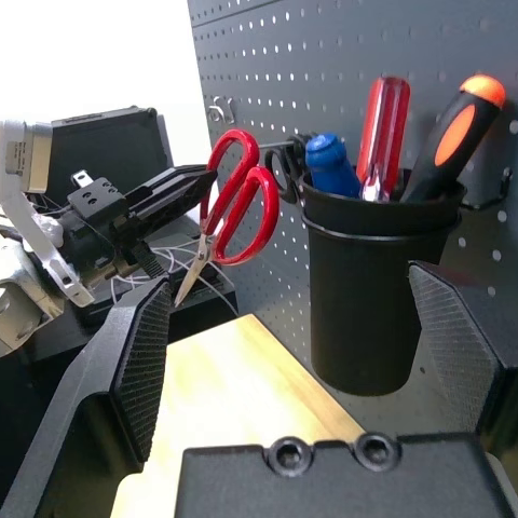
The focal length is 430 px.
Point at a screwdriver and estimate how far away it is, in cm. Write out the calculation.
Pixel: (459, 132)
Endpoints: (432, 129), (471, 154)
Size in pixels = √((471 − 432)² + (154 − 129)²) = 46 px
Real size ≈ 2.2 cm
Distance = focal length × real size ÷ size in pixels = 430 × 2.2 ÷ 46 = 20.6 cm
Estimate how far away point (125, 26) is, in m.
1.18
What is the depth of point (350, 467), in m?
0.06
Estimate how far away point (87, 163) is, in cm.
124.7
